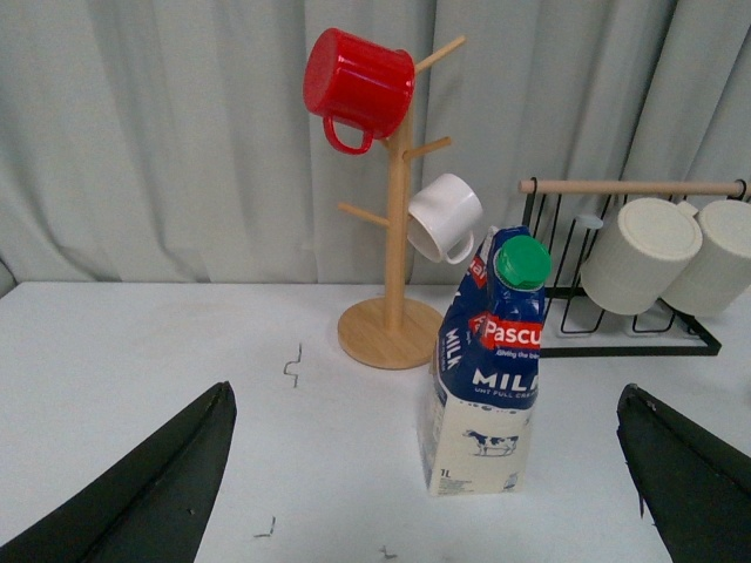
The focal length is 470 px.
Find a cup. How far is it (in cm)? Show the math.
Pixel: (642, 251)
Edge pixels: (595, 303), (685, 202)
Apparent size = √((685 − 595)² + (303 − 202)²) = 135 px
True size ≈ 12.7 cm
Depth = focal length × true size ÷ apparent size = 470 × 12.7 ÷ 135 = 44.2 cm
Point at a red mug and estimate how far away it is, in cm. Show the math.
Pixel: (358, 85)
Edge pixels: (336, 149), (371, 42)
Apparent size = √((371 − 336)² + (149 − 42)²) = 113 px
True size ≈ 8.6 cm
Depth = focal length × true size ÷ apparent size = 470 × 8.6 ÷ 113 = 35.8 cm
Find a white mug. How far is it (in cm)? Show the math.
Pixel: (444, 211)
Edge pixels: (417, 249), (473, 194)
Apparent size = √((473 − 417)² + (249 − 194)²) = 78 px
True size ≈ 8.2 cm
Depth = focal length × true size ÷ apparent size = 470 × 8.2 ÷ 78 = 49.4 cm
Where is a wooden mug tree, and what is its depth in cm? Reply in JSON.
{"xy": [390, 331], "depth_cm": 52.4}
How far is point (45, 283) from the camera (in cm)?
62.6
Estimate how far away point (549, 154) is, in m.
0.532
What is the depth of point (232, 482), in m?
0.373
